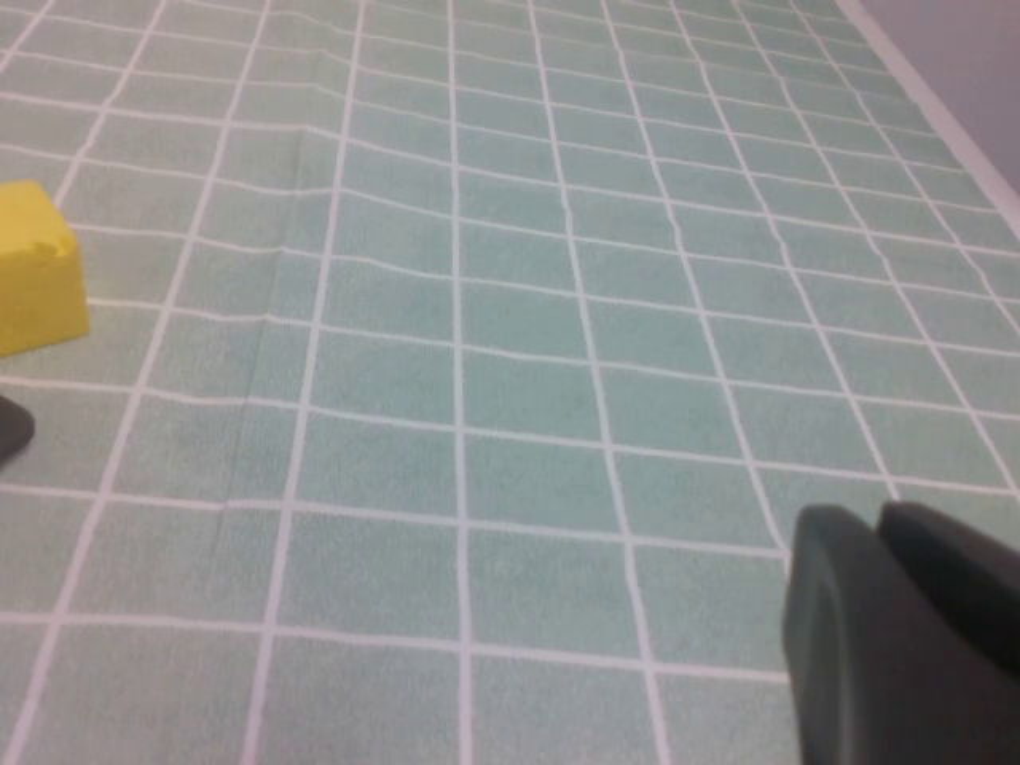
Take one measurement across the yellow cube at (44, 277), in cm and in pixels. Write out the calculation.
Actual size ≈ 4.9 cm
Opposite edges: (44, 192), (44, 346)
Size in pixels = 346 - 192 = 154 px
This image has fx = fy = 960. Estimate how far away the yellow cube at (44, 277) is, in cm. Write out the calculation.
Depth = focal length * actual size / size in pixels = 960 * 4.9 / 154 = 30.5 cm
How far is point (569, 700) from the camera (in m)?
0.26
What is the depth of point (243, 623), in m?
0.25
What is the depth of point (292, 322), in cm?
34.6
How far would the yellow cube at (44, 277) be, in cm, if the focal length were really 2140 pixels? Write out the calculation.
Depth = focal length * actual size / size in pixels = 2140 * 4.9 / 154 = 68.1 cm
